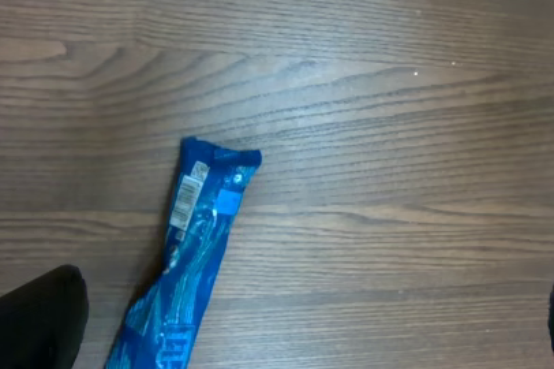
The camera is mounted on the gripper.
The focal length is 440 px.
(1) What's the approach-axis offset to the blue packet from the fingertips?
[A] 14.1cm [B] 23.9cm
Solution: [A]
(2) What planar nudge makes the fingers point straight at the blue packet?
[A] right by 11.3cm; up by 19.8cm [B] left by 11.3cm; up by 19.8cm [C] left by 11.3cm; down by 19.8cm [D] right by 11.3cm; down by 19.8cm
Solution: [C]
